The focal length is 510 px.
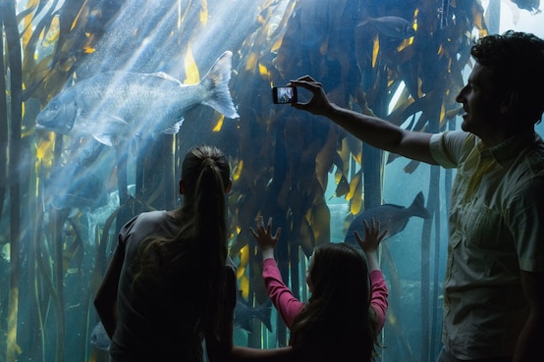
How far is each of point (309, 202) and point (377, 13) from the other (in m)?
1.74

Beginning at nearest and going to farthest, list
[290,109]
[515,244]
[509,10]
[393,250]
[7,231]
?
[515,244] < [290,109] < [7,231] < [509,10] < [393,250]

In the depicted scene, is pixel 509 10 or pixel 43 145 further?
pixel 509 10

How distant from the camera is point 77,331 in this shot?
19.1 ft

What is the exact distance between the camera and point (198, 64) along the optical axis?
163 inches

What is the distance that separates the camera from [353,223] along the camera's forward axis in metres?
3.70

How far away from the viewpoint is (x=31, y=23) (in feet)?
14.5

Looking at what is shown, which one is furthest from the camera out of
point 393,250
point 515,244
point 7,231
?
point 393,250

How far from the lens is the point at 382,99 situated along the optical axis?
4465 mm

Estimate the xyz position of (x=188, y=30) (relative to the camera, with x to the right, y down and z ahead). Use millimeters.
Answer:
(-679, -1215, 4098)

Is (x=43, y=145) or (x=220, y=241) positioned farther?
(x=43, y=145)

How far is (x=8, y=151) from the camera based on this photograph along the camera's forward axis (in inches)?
165

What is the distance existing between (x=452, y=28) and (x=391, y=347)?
3524 millimetres

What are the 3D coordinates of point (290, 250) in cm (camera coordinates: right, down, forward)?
(14, 56, 404)

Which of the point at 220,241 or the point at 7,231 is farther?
the point at 7,231

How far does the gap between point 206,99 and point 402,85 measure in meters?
2.16

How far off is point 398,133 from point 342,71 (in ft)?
7.01

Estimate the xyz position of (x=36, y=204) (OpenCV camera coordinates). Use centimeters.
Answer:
(-219, 22, 472)

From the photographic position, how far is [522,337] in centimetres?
143

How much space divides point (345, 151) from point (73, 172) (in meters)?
2.37

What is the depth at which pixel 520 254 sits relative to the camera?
4.78ft

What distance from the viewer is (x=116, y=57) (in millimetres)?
4074

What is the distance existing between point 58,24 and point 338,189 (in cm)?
283
